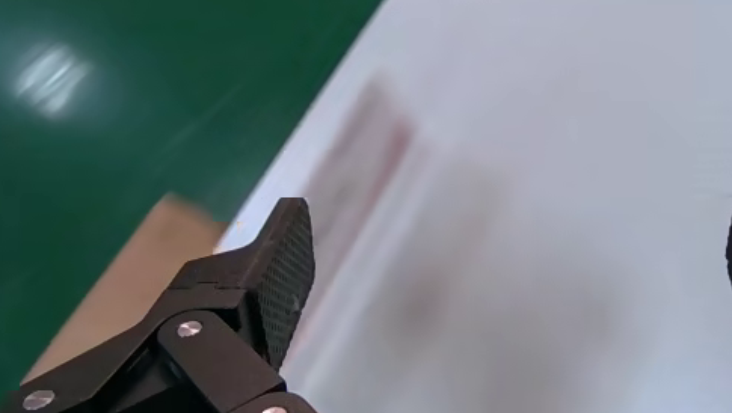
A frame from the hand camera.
What distance is there between the surface at x=337, y=339 and the surface at x=234, y=306? Tell me briefly.
Just about 27 cm.
Guess how far the surface at x=616, y=94 is from the lens. Tell me briefly.
Approximately 38 cm.
Determine the distance from the surface at x=575, y=195 to the surface at x=616, y=94. Tell me briefly.
roughly 7 cm
Judging from the image, how far is the surface at x=328, y=157 from the surface at x=356, y=284? Tell me briefly.
roughly 8 cm
Give me the range from the camera to the surface at x=575, y=195. Tell me briefly.
Approximately 37 cm.
Camera-to-surface at x=613, y=201 range? Tell me briefly.
Its depth is about 37 cm.
